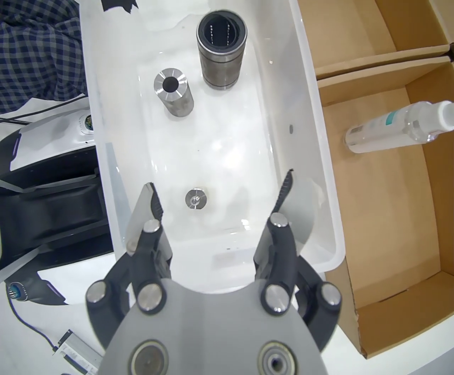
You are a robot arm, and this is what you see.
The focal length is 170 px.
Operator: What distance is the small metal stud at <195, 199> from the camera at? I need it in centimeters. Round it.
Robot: 20 centimeters.
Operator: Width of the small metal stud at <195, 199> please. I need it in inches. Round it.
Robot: 1 inch.
